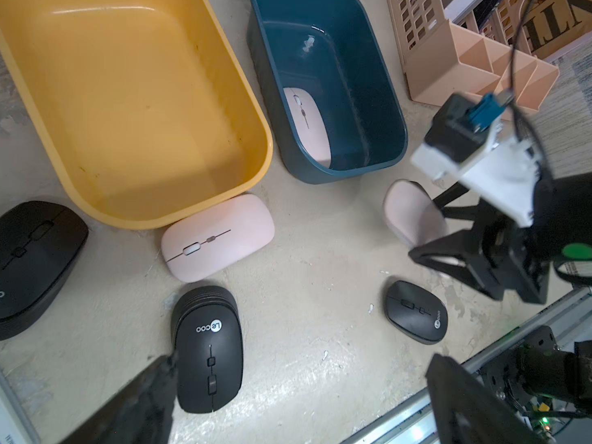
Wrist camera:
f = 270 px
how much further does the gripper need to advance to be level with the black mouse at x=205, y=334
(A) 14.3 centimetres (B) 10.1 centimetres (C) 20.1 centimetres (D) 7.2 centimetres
(B)
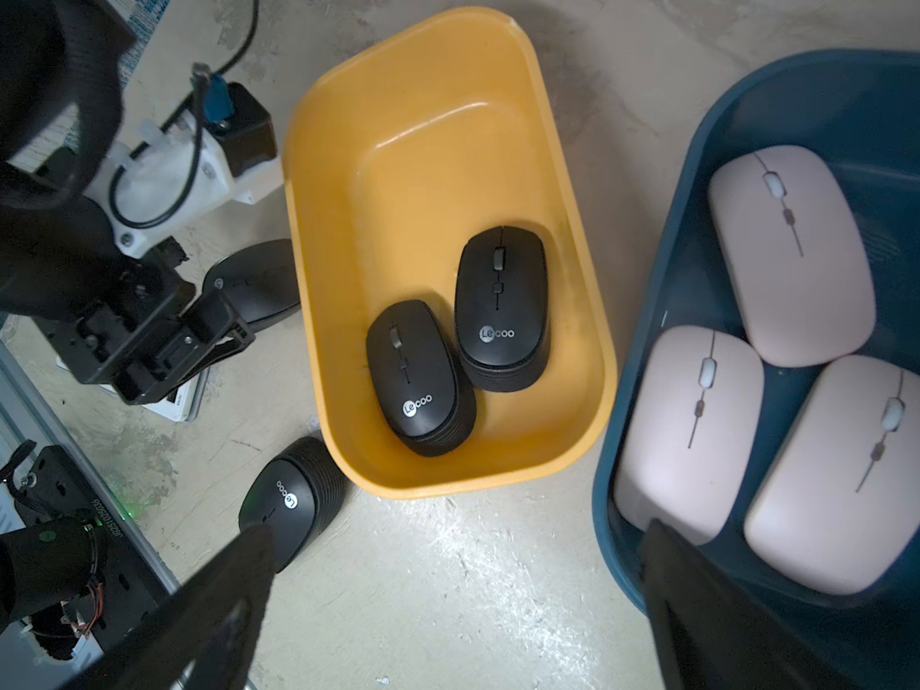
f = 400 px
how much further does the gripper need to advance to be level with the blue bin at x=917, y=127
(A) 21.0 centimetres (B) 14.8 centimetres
(B)
